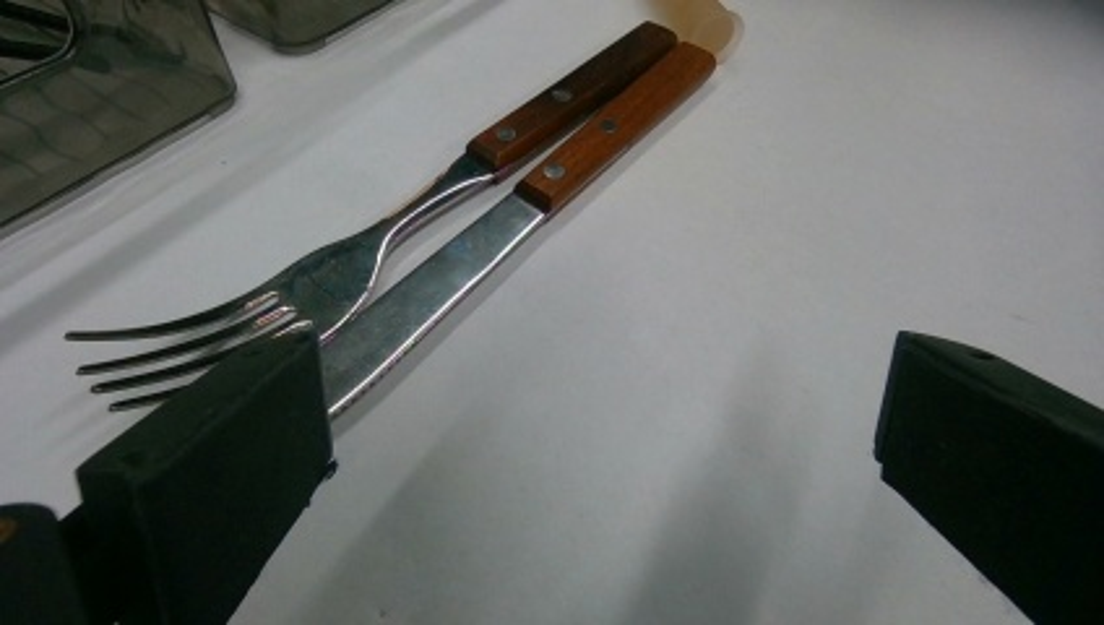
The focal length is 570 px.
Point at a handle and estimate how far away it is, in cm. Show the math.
Pixel: (654, 97)
Edges: (603, 111), (631, 142)
Size in pixels = √((631 - 603)² + (142 - 111)²) = 42 px
True size ≈ 1.3 cm
Depth = focal length · true size / size in pixels = 570 · 1.3 / 42 = 17.6 cm
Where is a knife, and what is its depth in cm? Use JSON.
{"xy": [384, 332], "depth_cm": 13.0}
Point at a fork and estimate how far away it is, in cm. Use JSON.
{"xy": [316, 295], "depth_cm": 13.5}
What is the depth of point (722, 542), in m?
0.112
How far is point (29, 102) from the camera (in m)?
0.131
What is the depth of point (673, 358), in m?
0.136
